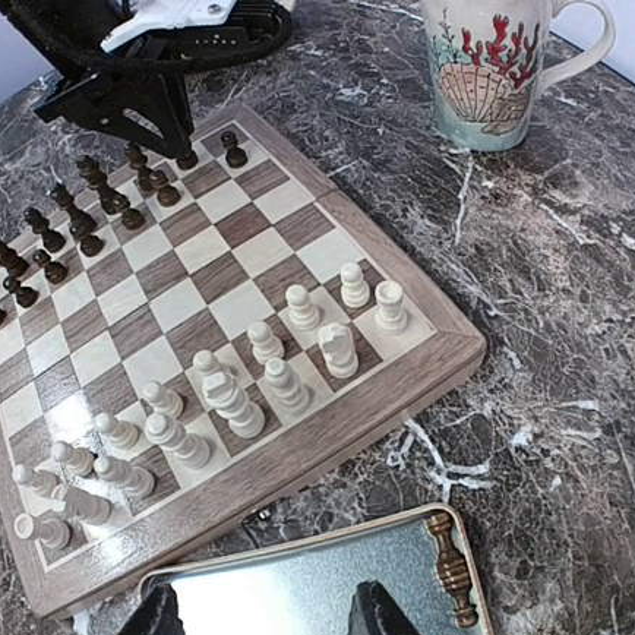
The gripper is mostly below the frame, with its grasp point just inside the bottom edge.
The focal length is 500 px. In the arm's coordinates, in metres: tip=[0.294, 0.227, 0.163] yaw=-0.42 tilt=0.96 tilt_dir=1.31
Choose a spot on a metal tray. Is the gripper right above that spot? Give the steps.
Metal tray: at (267, 610)
Spot straight below the gripper: (336, 603)
Offset right in the picture ~ -0.036 m
Offset up in the picture ~ -0.003 m
Picture right, in the arm's axes = (cos(yaw), sin(yaw)) = (cos(-0.42), sin(-0.42)) = (0.913, -0.408)
Picture up, in the arm's axes = (-sin(yaw), cos(yaw)) = (0.408, 0.913)
Move = offset right * picture right + offset up * picture up = -0.036 * (0.913, -0.408) + (-0.003) * (0.408, 0.913) = (-0.034, 0.012) m
Target = tip + move = (0.294, 0.227) + (-0.034, 0.012) = (0.260, 0.239) m
Length of the move = sqrt((-0.034)**2 + 0.012**2) = 0.036 m
Lined up (within 0.02 m)? 0.036 >= 0.02, so no
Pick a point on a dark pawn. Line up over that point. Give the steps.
Dark pawn: at (51, 240)
Spot straight below the gripper: (336, 603)
Offset right in the picture ~ -0.191 m
Offset up in the picture ~ 0.240 m
Picture right, in the arm's axes = (cos(yaw), sin(yaw)) = (cos(-0.42), sin(-0.42)) = (0.913, -0.408)
Picture up, in the arm's axes = (-sin(yaw), cos(yaw)) = (0.408, 0.913)
Move = offset right * picture right + offset up * picture up = -0.191 * (0.913, -0.408) + 0.240 * (0.408, 0.913) = (-0.076, 0.297) m
Target = tip + move = (0.294, 0.227) + (-0.076, 0.297) = (0.218, 0.524) m
Length of the move = sqrt((-0.076)**2 + 0.297**2) = 0.307 m
Lined up before the move (within 0.02 m)? 0.307 >= 0.02, so no
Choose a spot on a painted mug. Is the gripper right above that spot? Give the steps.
Painted mug: at (485, 43)
Spot straight below the gripper: (336, 603)
Offset right in the picture ~ 0.127 m
Offset up in the picture ~ 0.285 m
Picture right, in the arm's axes = (cos(yaw), sin(yaw)) = (cos(-0.42), sin(-0.42)) = (0.913, -0.408)
Picture up, in the arm's axes = (-sin(yaw), cos(yaw)) = (0.408, 0.913)
Move = offset right * picture right + offset up * picture up = 0.127 * (0.913, -0.408) + 0.285 * (0.408, 0.913) = (0.232, 0.208) m
Target = tip + move = (0.294, 0.227) + (0.232, 0.208) = (0.526, 0.435) m
Length of the move = sqrt(0.232**2 + 0.208**2) = 0.312 m
Lined up (within 0.02 m)? 0.312 >= 0.02, so no
